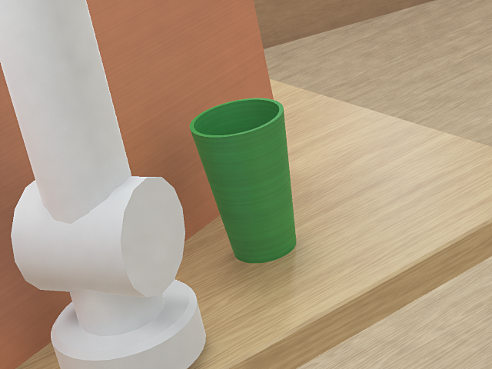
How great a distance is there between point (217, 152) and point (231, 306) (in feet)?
0.35

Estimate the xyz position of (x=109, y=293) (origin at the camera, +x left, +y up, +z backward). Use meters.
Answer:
(0.083, -0.066, -0.667)

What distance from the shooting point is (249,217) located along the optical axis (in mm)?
779

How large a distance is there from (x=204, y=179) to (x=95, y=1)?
18.0 centimetres

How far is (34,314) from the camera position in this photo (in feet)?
2.44

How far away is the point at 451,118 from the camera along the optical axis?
9.221 ft

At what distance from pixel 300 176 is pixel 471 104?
2030 millimetres

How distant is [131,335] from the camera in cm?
67.6

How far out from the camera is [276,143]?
76.3cm

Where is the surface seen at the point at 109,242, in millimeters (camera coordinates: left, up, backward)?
(79, -34, -635)

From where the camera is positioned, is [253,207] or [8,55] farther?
[253,207]

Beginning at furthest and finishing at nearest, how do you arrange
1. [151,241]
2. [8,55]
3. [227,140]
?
[227,140]
[151,241]
[8,55]

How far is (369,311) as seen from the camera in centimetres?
74.4

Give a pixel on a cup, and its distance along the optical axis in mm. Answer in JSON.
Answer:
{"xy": [249, 175], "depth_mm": 762}

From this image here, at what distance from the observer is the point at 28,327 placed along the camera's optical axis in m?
0.74

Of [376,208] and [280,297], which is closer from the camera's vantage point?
[280,297]

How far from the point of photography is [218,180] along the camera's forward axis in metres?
0.77

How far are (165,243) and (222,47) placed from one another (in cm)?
23.9
